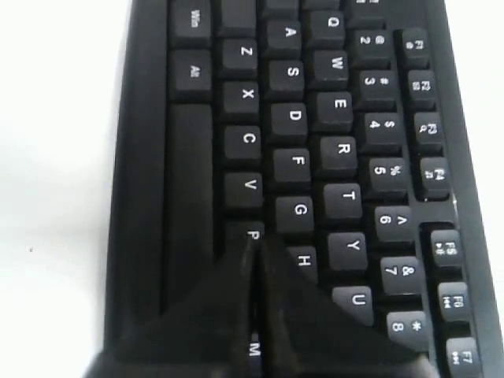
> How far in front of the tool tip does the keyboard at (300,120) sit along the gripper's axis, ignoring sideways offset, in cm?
Close to 5.2 cm.
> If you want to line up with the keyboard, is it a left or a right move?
The keyboard? right.
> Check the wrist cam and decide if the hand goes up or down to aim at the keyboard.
That's a move up.
